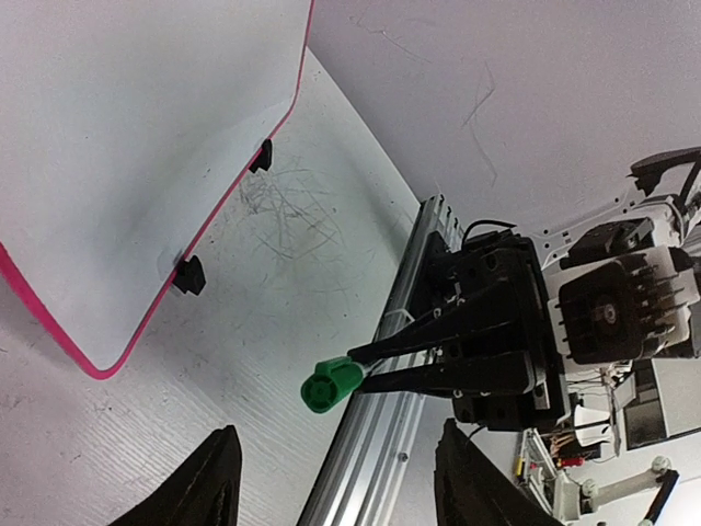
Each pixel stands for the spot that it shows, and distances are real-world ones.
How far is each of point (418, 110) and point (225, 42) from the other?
1.485 feet

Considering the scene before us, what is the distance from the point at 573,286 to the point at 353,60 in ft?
1.831

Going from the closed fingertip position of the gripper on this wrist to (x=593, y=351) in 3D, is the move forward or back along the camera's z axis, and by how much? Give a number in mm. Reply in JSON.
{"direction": "forward", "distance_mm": 24}

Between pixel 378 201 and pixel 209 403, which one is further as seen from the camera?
pixel 378 201

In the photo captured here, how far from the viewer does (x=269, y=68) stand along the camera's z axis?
289 millimetres

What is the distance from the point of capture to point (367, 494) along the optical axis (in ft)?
1.055

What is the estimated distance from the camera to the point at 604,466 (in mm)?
2933

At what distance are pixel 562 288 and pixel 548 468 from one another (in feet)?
2.904

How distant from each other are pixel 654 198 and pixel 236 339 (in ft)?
1.441

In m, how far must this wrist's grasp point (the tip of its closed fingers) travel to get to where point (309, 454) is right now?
0.246

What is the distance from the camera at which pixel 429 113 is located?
585mm

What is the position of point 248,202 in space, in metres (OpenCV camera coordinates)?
(-0.090, -0.052, 0.351)

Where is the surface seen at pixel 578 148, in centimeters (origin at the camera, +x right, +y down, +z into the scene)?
(40.3, -18.3, 52.7)

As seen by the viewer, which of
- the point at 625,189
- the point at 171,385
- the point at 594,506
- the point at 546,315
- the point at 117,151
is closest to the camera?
the point at 117,151

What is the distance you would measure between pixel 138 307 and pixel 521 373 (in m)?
0.212

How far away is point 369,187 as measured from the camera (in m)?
0.542

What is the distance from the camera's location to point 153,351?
23.6 cm

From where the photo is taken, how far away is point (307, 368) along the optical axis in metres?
0.339

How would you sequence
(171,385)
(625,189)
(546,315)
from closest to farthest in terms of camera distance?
(546,315) < (171,385) < (625,189)

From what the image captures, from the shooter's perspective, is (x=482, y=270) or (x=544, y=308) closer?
(x=544, y=308)

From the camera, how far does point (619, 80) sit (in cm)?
43.4

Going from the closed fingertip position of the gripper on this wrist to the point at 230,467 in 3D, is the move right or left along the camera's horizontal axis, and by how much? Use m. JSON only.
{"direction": "left", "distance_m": 0.033}

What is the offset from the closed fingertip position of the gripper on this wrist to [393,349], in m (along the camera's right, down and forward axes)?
(0.022, -0.012, 0.062)

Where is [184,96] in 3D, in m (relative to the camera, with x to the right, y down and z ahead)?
(-0.087, -0.088, 0.182)

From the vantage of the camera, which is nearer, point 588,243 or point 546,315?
point 546,315

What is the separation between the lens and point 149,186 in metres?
0.181

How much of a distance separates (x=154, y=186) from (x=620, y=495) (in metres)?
1.089
